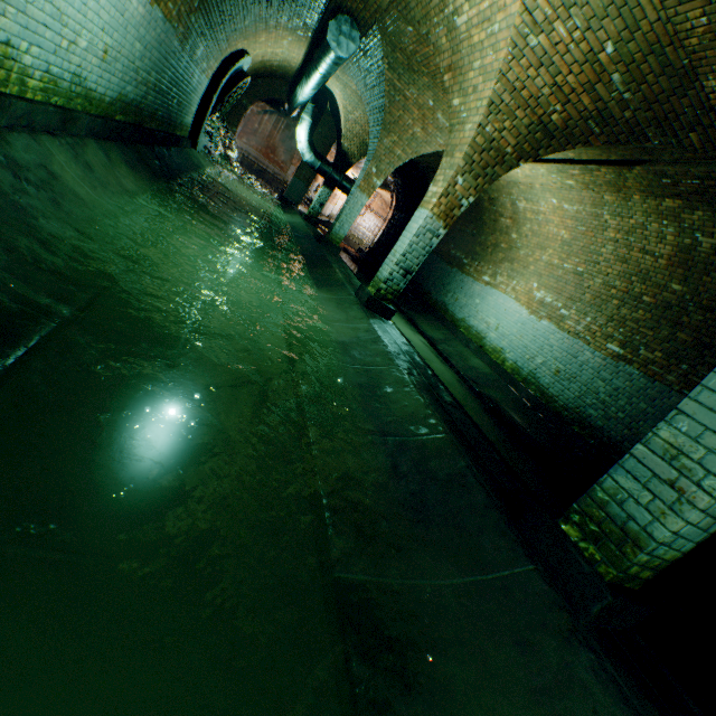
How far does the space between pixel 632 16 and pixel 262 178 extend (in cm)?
2970

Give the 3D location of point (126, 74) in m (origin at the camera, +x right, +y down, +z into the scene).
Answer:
(-3.33, -4.09, 5.17)

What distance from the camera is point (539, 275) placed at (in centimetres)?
981

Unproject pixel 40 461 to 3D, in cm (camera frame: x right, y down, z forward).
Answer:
(-134, 44, 152)

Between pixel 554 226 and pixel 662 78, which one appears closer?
pixel 662 78

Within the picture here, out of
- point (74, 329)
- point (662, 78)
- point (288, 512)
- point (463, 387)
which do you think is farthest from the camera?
point (463, 387)

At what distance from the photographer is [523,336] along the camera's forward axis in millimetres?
9586

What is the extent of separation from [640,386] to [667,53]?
5.27 meters

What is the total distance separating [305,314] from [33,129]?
334 centimetres

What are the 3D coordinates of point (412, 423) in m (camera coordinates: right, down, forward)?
(0.51, 0.62, 3.39)

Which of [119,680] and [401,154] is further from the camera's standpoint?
[401,154]

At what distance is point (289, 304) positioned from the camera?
197 inches

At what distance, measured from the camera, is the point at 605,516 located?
2205 mm

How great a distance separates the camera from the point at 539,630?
192 cm

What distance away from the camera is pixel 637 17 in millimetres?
3689

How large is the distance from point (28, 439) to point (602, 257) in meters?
9.83

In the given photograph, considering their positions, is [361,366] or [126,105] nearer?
[361,366]

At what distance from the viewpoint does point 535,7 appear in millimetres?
3971

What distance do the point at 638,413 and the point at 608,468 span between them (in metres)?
1.17

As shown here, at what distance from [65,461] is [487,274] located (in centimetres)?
1201

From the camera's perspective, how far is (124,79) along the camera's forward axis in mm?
5188

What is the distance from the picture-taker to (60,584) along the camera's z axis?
1228 millimetres

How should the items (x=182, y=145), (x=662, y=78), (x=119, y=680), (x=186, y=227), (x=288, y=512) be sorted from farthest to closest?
(x=182, y=145) > (x=186, y=227) > (x=662, y=78) > (x=288, y=512) > (x=119, y=680)
